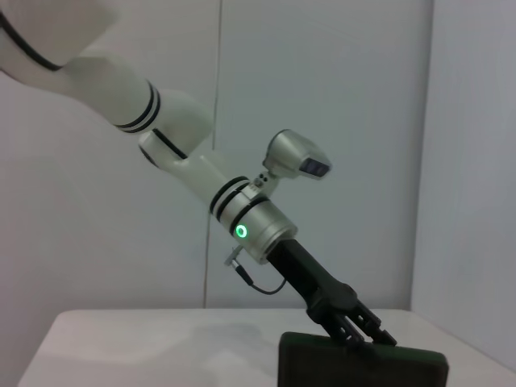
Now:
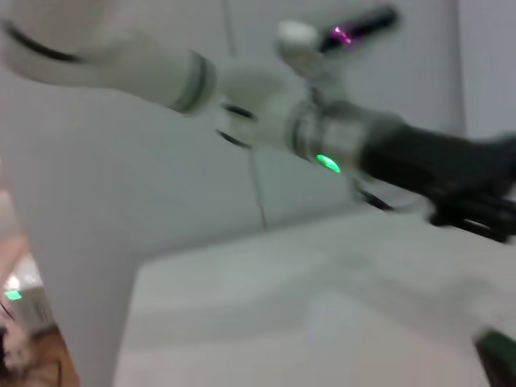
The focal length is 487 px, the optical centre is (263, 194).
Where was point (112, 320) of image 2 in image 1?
[3, 371]
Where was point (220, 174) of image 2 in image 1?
[171, 239]
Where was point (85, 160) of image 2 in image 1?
[38, 187]
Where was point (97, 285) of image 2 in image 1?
[1, 325]
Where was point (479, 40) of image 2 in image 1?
[440, 179]
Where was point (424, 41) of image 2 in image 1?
[391, 169]
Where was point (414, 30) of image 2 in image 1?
[384, 157]
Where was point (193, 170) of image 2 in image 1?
[146, 227]
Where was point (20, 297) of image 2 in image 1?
out of view
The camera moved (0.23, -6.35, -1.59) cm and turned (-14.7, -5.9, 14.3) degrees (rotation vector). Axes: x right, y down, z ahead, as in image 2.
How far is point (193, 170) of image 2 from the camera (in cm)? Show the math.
In image 1: (146, 227)
Lens distortion: small
Corrected for the turn = (146, 227) rotated by (14.7, 5.9, -14.3) degrees = (193, 124)
Disparity in y = 124 − 170 = -46 px
Pixels from centre = 124 − 194 = -70 px
Depth = (focal length × move down − pixels from centre × move ahead) ÷ disparity = (487 × (-6.35) − (-70) × (-1.59)) ÷ (-46) = (-3092.45 − 111.3) ÷ (-46) = -3203.75 ÷ (-46) = 69.6 cm
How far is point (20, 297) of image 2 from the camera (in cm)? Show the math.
In image 1: out of view, so can't triangulate
Estimated depth ≈ 133.1 cm
